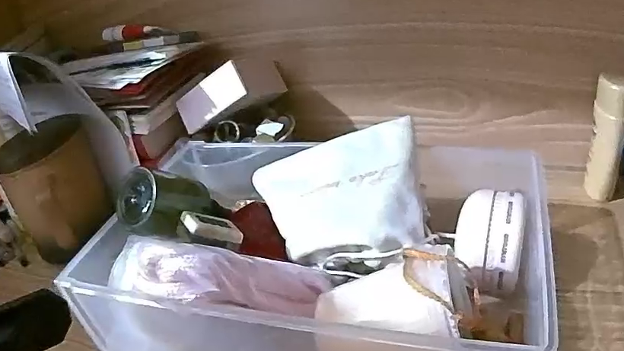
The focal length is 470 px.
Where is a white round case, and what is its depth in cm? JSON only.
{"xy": [496, 231], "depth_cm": 24.5}
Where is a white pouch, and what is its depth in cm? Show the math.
Position in the image: (351, 193)
Edges: (271, 212), (418, 179)
Apparent size = √((418 - 271)² + (212 - 179)²) = 151 px
Real size ≈ 9.4 cm
Distance = focal length · real size / apparent size = 470 · 9.4 / 151 = 29.3 cm
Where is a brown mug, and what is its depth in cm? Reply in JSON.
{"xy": [51, 186], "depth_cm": 30.0}
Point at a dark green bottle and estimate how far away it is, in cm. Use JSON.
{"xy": [161, 197], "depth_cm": 25.6}
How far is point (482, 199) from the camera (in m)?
0.261
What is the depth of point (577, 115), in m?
0.366
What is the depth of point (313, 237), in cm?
27.3
